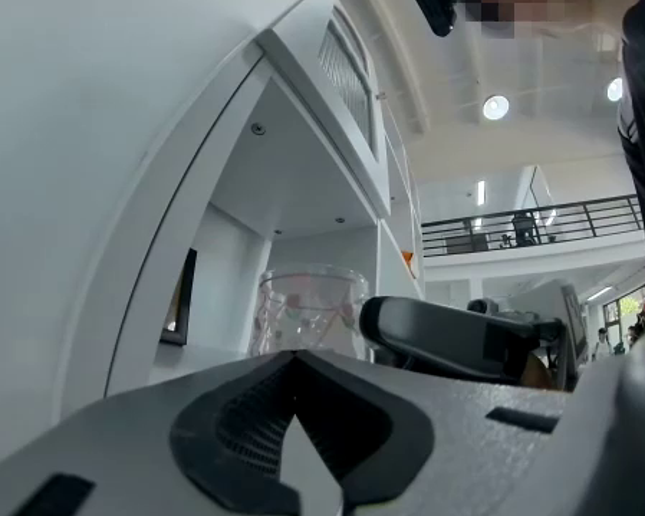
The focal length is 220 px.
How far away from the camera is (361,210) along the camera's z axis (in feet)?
1.005

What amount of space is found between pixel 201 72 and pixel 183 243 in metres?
0.103

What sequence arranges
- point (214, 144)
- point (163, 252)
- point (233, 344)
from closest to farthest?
point (163, 252) < point (214, 144) < point (233, 344)

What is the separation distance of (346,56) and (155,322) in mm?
512

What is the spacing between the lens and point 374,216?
330 mm

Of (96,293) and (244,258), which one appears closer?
(96,293)

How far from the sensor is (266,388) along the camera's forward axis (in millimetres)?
82

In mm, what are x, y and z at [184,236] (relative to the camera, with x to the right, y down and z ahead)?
(-58, -9, 80)

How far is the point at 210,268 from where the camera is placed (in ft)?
1.089

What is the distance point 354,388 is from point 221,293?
33.0 centimetres

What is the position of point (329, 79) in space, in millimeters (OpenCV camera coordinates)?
(14, -192, 195)

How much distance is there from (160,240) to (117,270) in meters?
0.021

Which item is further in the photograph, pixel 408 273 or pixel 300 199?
pixel 408 273

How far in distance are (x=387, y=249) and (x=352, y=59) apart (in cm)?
39.7

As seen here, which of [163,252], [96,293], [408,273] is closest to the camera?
[96,293]

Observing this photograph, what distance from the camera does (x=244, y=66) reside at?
0.369ft

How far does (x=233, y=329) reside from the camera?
0.358m

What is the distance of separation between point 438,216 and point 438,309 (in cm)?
456.8

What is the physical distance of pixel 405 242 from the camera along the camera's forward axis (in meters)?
0.719

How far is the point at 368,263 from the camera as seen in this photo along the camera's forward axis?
0.323 m

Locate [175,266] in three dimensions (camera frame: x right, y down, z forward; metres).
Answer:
(-0.059, 0.004, 0.076)

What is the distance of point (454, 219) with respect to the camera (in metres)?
3.951

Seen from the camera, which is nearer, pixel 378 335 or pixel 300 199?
pixel 378 335
